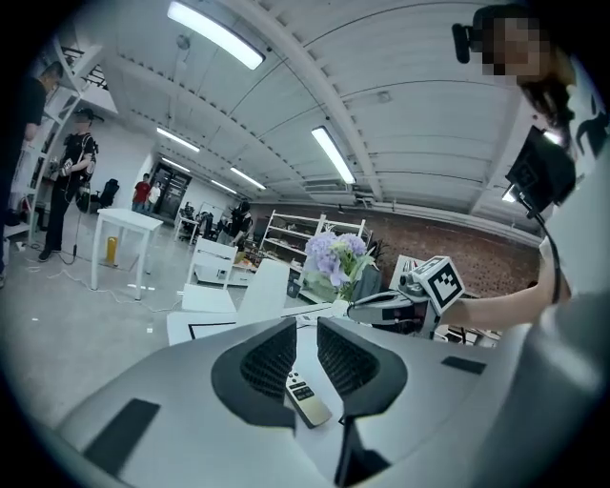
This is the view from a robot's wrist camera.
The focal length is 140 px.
Query: Find the depth of the spot at pixel x=401, y=259. Answer in m. Tell me briefly.
Result: 2.12 m from the camera.
Query: Estimate the camera's range to the spot at pixel x=255, y=239. Answer in m. Answer in a sentence.
Result: The depth is 4.90 m.
Query: Can you tell if the spot at pixel x=401, y=133 is more than 0.67 m away from the camera?
Result: Yes.
Query: From this vantage point, how far off is the spot at pixel x=376, y=124? Answer in m. Answer in a sentence.
Result: Its depth is about 1.45 m.
Query: Estimate depth: the spot at pixel x=249, y=248. Answer in m. Answer in a sentence.
Result: It's about 4.59 m away.
Query: distance camera the spot at pixel x=325, y=201
Answer in m. Answer in a sentence.
Result: That's 3.91 m.
